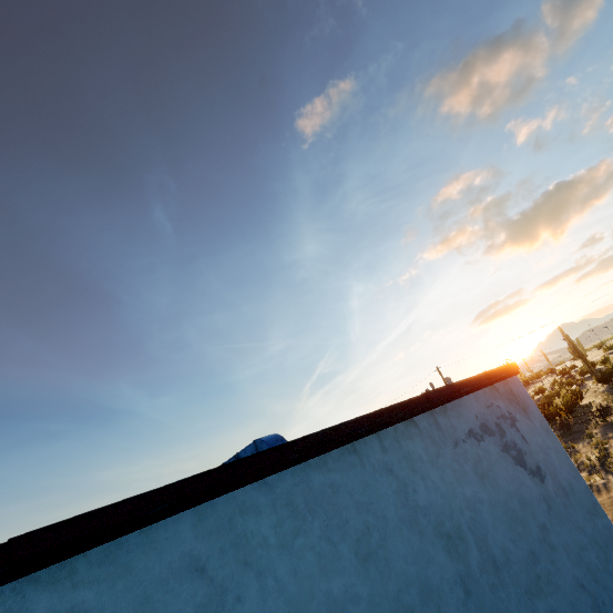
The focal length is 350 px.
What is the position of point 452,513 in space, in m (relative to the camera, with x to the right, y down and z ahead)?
(1.93, 2.76, 4.57)

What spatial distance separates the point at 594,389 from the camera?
3911 cm

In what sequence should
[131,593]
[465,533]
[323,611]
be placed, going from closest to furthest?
[131,593], [323,611], [465,533]

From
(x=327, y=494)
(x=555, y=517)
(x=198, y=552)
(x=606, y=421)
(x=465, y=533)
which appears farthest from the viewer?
(x=606, y=421)

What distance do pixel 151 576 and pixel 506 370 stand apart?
22.3 feet

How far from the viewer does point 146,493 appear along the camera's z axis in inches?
119

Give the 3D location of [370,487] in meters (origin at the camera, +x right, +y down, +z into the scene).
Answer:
(0.78, 2.21, 4.20)

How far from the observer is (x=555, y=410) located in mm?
30369

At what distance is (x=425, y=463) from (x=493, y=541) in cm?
133

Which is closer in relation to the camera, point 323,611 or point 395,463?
point 323,611

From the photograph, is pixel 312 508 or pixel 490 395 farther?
pixel 490 395

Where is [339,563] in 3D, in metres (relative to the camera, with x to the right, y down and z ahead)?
(0.34, 2.67, 3.54)

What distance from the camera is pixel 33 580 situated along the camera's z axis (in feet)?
8.10

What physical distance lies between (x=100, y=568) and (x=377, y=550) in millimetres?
2728

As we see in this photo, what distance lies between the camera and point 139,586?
272cm

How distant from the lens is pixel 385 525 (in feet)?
13.2

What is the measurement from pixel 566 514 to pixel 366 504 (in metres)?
4.06

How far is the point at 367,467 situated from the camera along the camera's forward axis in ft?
14.2

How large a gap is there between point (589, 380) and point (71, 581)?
6271cm

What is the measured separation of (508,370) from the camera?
7057mm

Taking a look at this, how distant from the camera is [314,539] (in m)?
3.56

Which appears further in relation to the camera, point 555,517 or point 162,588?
point 555,517

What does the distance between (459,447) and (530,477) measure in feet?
5.16
